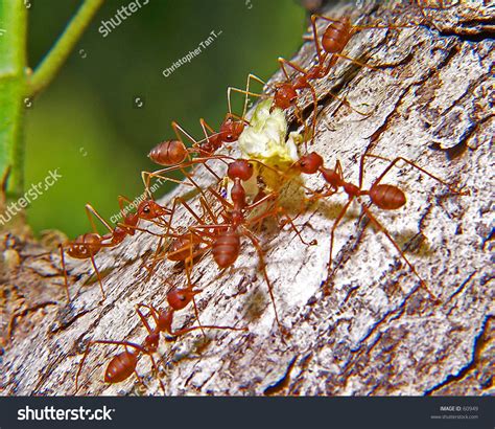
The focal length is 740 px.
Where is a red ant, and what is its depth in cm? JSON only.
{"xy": [150, 341], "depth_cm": 5.1}
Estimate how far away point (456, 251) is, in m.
0.048
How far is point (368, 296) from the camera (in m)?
0.047
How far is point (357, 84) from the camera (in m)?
0.058
